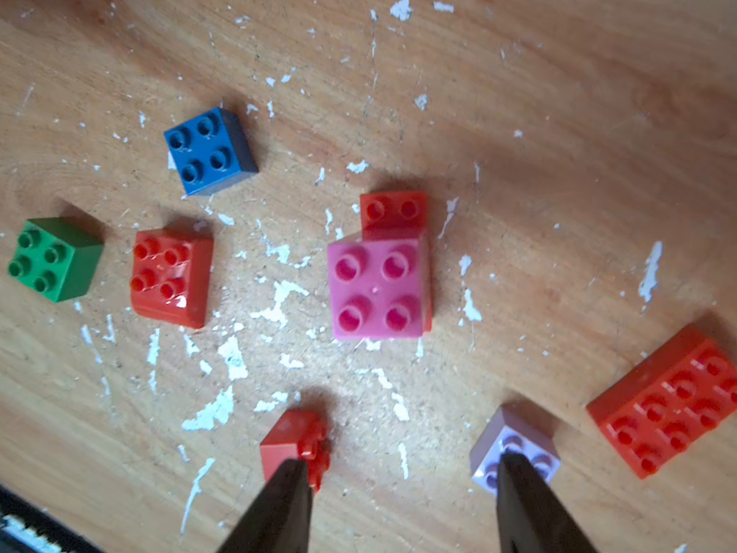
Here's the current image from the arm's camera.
[request] What gripper opening do I need for the blue brick at <208, 143> (cm)? Digits only.
[reply] 3.7
[request] What is the direct line distance between the small pink brick at <380, 277> and the blue brick at <208, 143> (cm)? Digits only.
[reply] 11.9
[request] So how far away from us is the blue brick at <208, 143> in this picture (cm)? Digits only.
[reply] 20.3
[request] Is the green brick at <57, 254> nearer to the camera than the small pink brick at <380, 277>, or the other way round?
[reply] small pink brick
